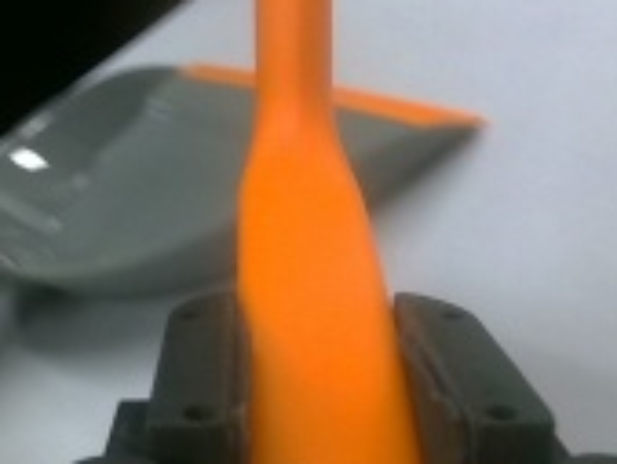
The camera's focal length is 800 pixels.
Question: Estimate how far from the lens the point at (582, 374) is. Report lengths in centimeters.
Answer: 18.0 centimetres

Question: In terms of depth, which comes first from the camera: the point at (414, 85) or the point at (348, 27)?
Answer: the point at (414, 85)

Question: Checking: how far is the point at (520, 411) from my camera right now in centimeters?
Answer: 7.5 centimetres

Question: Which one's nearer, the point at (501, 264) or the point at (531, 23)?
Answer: the point at (501, 264)

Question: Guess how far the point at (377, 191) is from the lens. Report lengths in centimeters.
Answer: 25.4 centimetres

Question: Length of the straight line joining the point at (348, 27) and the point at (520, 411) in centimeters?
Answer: 31.9 centimetres

